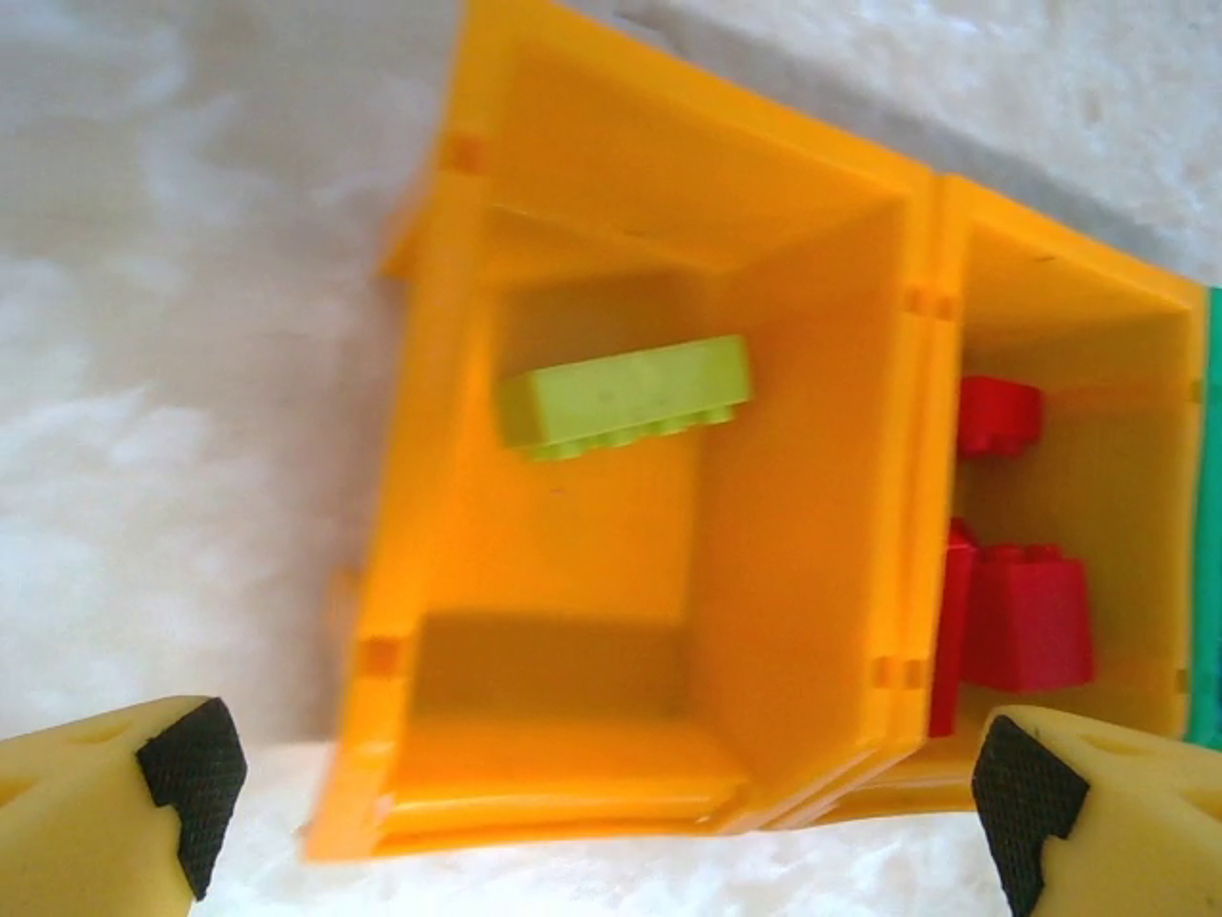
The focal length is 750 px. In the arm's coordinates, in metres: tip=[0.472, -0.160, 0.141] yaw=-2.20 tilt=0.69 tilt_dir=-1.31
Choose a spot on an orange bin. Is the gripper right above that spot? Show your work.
Orange bin: pixel (802, 478)
Going straight down, the gripper lands at: (393, 617)
Gap right in the image ≈ 0.093 m
Gap up in the image ≈ 0.038 m
Image right, in the arm's axes = (cos(yaw), sin(yaw)) = (cos(-2.20), sin(-2.20)) = (-0.589, -0.808)
Image up, in the arm's axes = (-sin(yaw), cos(yaw)) = (0.808, -0.589)
Move = gap right · image right + gap up · image up = 0.093 · (-0.589, -0.808) + 0.038 · (0.808, -0.589) = (-0.024, -0.098) m
Goal = tip + move = (0.472, -0.160) + (-0.024, -0.098) = (0.448, -0.258) m
Distance to move = √((-0.024)² + (-0.098)²) = 0.101 m
Lined up (within 0.02 m)? 0.101 ≥ 0.02, so no
